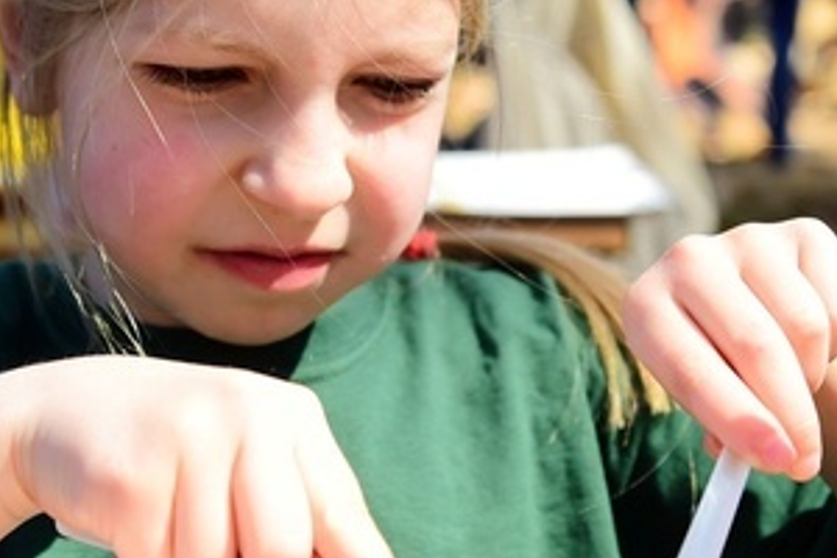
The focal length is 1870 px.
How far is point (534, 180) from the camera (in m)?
2.641
